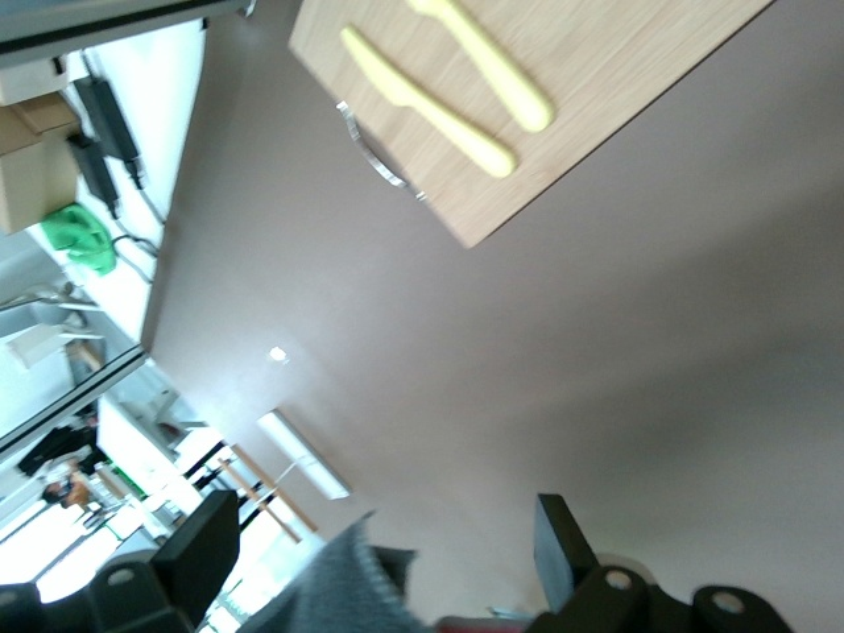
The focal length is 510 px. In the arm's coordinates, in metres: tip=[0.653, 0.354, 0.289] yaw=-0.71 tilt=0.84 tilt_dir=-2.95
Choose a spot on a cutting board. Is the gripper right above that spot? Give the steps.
Cutting board: pixel (602, 56)
Where the gripper would land: (651, 165)
Gap right in the image ≈ -0.043 m
Gap up in the image ≈ 0.064 m
Image right, in the arm's axes = (cos(yaw), sin(yaw)) = (cos(-0.71), sin(-0.71)) = (0.758, -0.652)
Image up, in the arm's axes = (-sin(yaw), cos(yaw)) = (0.652, 0.758)
Move = gap right * image right + gap up * image up = -0.043 * (0.758, -0.652) + 0.064 * (0.652, 0.758) = (0.009, 0.077) m
Goal = tip + move = (0.653, 0.354) + (0.009, 0.077) = (0.662, 0.431) m
Distance to move = sqrt(0.009^2 + 0.077^2) = 0.078 m
Lined up (within 0.02 m)? 0.078 >= 0.02, so no
